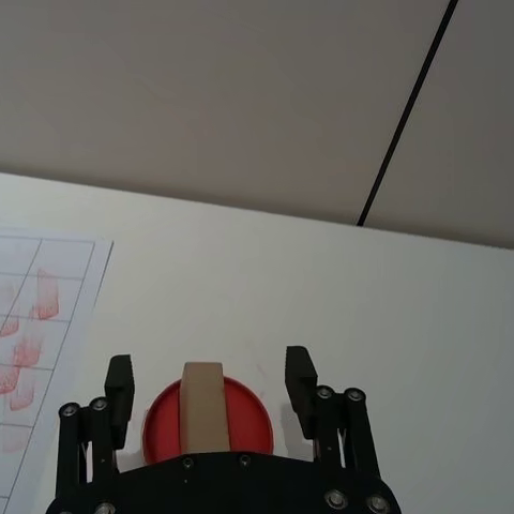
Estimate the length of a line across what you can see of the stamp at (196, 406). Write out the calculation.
Physical span ≈ 2.0 cm
Endpoints: (180, 408), (225, 405)
Span in the image = √((225 - 180)² + (408 - 405)²) = 45 px
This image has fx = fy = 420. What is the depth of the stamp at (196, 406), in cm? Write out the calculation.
Distance = focal length · physical span / span in the image = 420 · 2.0 / 45 = 18.7 cm
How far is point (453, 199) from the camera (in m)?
0.29
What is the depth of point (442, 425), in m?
0.23
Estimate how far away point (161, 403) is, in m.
0.22
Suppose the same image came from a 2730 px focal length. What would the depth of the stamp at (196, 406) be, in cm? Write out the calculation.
Distance = focal length · physical span / span in the image = 2730 · 2.0 / 45 = 121.3 cm
